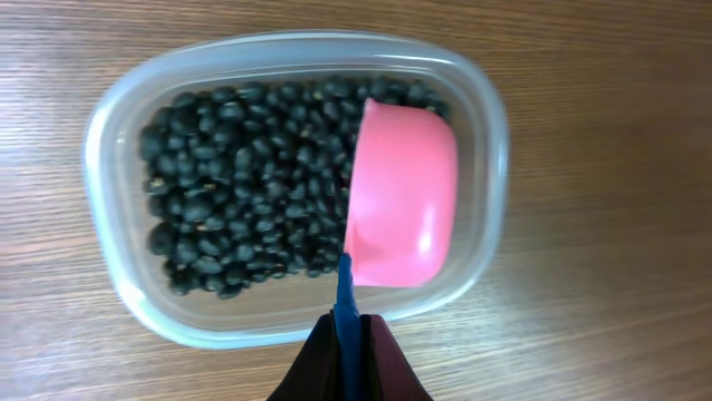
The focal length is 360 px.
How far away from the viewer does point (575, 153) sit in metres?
0.25

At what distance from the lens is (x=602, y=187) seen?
0.866 feet

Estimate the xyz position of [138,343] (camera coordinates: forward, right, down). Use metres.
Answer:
(0.217, -0.130, 0.087)

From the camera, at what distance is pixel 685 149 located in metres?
0.27

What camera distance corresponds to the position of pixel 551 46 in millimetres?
224

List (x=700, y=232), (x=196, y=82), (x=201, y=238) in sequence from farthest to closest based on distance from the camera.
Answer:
(x=700, y=232)
(x=201, y=238)
(x=196, y=82)

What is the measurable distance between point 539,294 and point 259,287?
0.693 feet

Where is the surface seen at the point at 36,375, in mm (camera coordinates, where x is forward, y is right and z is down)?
(209, -184, 102)

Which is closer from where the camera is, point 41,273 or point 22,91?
point 22,91

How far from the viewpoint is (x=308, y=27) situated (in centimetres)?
19.0

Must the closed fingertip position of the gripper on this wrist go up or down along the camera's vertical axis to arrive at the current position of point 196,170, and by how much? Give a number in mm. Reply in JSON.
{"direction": "up", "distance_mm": 47}

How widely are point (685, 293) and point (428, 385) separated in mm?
248

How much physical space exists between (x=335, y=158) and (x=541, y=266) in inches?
7.82

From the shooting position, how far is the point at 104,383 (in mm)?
219

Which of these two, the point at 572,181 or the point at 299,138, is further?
the point at 572,181

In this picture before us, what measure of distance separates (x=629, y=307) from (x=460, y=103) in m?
0.28

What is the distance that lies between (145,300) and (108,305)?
3.80 inches

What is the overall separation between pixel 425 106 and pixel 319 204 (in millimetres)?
65

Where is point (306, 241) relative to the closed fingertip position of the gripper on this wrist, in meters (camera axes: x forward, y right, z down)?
(0.076, -0.021, -0.015)

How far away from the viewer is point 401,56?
0.14m

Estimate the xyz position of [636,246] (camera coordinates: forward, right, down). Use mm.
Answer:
(289, 230, 38)

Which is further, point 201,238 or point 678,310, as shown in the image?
point 678,310

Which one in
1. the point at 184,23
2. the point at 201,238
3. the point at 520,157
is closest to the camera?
the point at 201,238

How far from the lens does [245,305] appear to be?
226 millimetres

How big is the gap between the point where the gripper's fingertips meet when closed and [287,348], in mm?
166

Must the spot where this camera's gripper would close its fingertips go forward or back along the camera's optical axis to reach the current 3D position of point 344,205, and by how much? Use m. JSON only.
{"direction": "forward", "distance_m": 0.075}

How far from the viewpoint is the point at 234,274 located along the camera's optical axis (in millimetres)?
159
